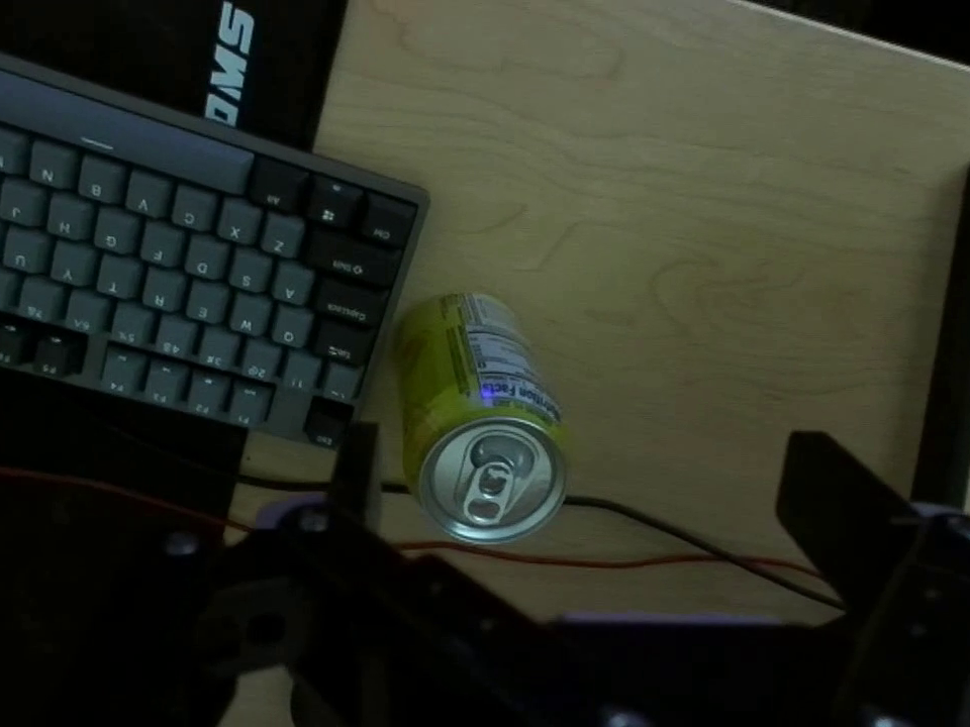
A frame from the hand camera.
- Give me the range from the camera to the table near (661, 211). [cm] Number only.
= 36.1
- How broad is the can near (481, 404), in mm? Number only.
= 62
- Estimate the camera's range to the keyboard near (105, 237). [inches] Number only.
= 12.6
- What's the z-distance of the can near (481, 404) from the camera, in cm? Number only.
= 26.9
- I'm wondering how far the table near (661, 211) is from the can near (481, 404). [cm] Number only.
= 15.8
